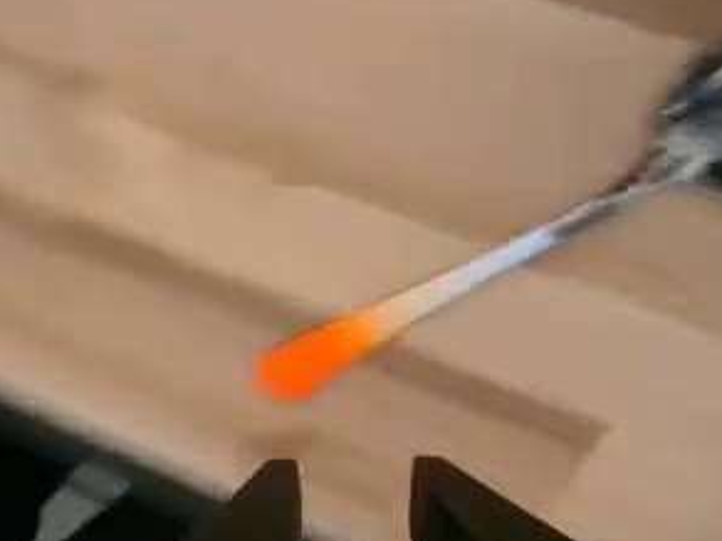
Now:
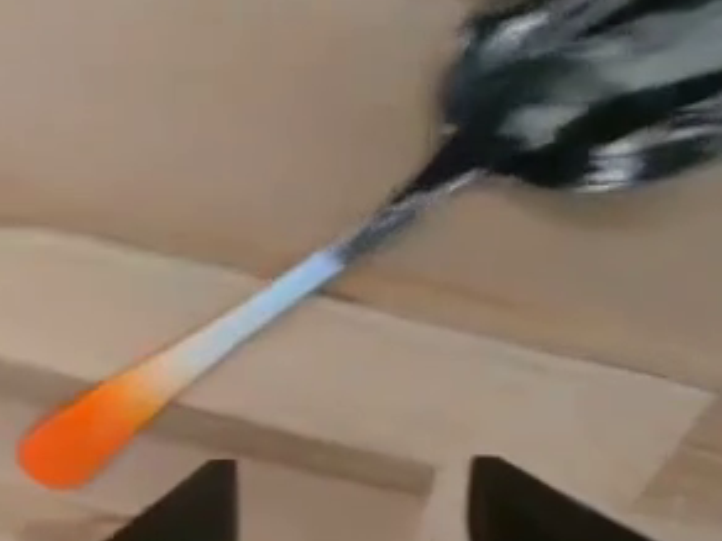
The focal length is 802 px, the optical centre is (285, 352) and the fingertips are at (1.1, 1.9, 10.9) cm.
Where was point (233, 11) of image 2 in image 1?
[503, 37]
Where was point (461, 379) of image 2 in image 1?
[635, 349]
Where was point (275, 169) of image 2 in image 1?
[513, 159]
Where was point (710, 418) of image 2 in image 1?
out of view
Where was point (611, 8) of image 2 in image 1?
out of view
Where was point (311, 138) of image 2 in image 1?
[547, 138]
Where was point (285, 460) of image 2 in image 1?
[473, 402]
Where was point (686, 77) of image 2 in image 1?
out of view
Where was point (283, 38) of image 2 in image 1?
[539, 60]
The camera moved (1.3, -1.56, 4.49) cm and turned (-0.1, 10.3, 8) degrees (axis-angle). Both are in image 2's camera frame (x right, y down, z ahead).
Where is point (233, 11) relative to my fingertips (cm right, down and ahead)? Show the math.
Same point in image 1: (503, 37)
Lens distortion: small
With the camera's turn undone = (503, 37) rotated by (0.1, -10.3, -8) degrees = (310, 27)
Parallax in x = 310 − 233 = 77 px
Pixels from centre = 310 − 285 = 25 px
Depth = (focal length × move right − pixels from centre × move ahead) ÷ parallax = (802 × 1.3 − 25 × 4.49) ÷ 77 = (1042.6 − 112.25) ÷ 77 = 930.35 ÷ 77 = 12.1 cm
Right of the camera = (x − centre x) × depth ÷ focal length = (233 − 285) × 12.1 ÷ 802 = -0.8 cm
Down from the camera = (y − centre y) × depth ÷ focal length = (11 − 352) × 12.1 ÷ 802 = -5.1 cm
Offset = (right, down, depth) − fingertips = (-0.8, -5.1, 12.1) − (1.1, 1.9, 10.9) = (-1.9, -7.0, 1.2) cm
Between the fingers? no
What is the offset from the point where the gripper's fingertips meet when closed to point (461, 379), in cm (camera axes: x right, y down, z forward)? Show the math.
Same point in image 1: (635, 349)
Lens distortion: small
With the camera's turn undone = (635, 349) rotated by (0.1, -10.3, -8) degrees = (471, 312)
Parallax in y = 312 − 379 = -67 px
Pixels from centre = 312 − 352 = -40 px
Depth = (focal length × move down − pixels from centre × move ahead) ÷ parallax = (802 × (-1.56) − (-40) × 4.49) ÷ (-67) = (-1251.12 − (-179.6)) ÷ (-67) = -1071.52 ÷ (-67) = 16.0 cm
Right of the camera = (x − centre x) × depth ÷ focal length = (461 − 285) × 16.0 ÷ 802 = 3.5 cm
Down from the camera = (y − centre y) × depth ÷ focal length = (379 − 352) × 16.0 ÷ 802 = 0.5 cm
Offset = (right, down, depth) − fingertips = (3.5, 0.5, 16.0) − (1.1, 1.9, 10.9) = (2.4, -1.4, 5.1) cm
Between the fingers? no
